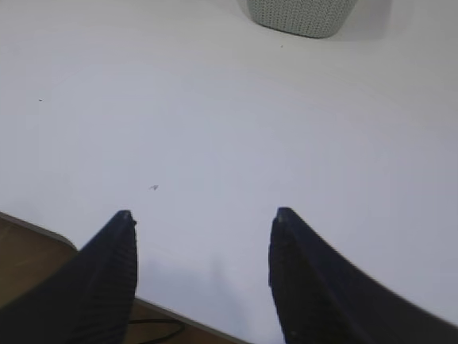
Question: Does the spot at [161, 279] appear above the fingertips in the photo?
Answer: no

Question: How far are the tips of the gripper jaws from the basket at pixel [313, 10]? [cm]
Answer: roughly 42.3 cm

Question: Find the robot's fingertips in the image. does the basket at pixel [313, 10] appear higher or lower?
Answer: higher

